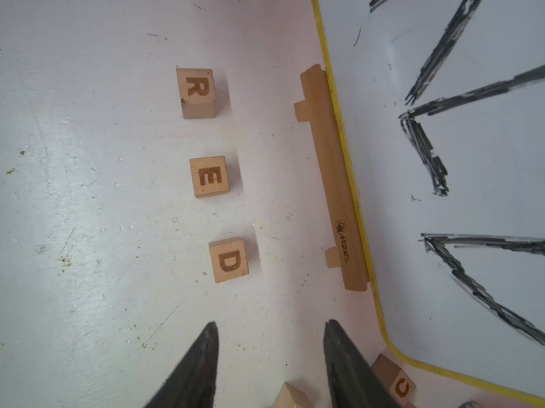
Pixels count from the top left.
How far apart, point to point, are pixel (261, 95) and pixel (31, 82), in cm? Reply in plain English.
The actual distance between pixel (261, 95) and pixel (31, 82) is close to 19.4 centimeters.

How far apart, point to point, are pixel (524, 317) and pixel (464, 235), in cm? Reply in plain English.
The actual distance between pixel (524, 317) and pixel (464, 235) is close to 5.7 centimeters.

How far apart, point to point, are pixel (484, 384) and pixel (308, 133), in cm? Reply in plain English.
The actual distance between pixel (484, 384) and pixel (308, 133) is close to 25.2 centimeters.

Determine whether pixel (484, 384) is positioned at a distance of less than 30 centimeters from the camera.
yes

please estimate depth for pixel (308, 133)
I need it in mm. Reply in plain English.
Seen from the camera, pixel (308, 133) lies at a depth of 261 millimeters.

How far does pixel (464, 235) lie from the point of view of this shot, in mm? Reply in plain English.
In this image, the depth of pixel (464, 235) is roughly 163 millimeters.

